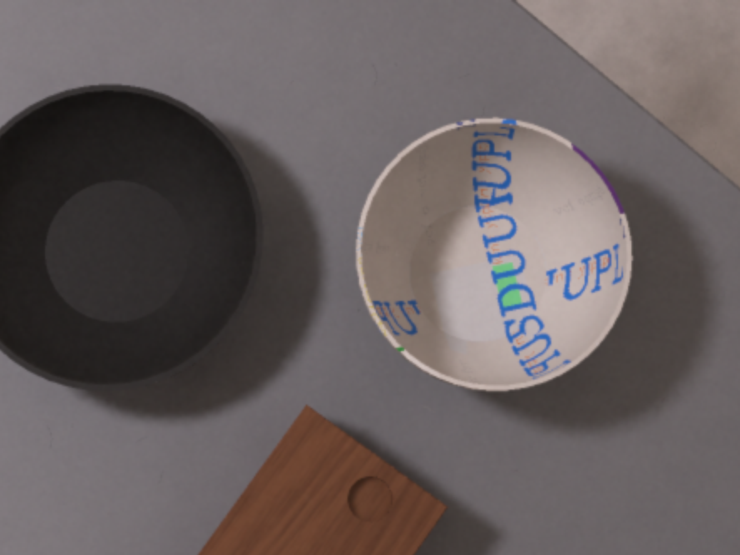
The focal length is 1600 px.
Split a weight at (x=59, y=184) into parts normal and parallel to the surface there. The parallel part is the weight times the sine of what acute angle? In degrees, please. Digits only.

33

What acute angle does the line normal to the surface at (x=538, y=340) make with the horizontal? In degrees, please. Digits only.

37

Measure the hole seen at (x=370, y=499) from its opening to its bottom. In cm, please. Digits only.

0.4

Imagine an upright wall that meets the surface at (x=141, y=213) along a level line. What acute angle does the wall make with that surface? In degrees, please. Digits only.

90

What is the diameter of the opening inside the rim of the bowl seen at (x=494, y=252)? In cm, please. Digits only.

10.0

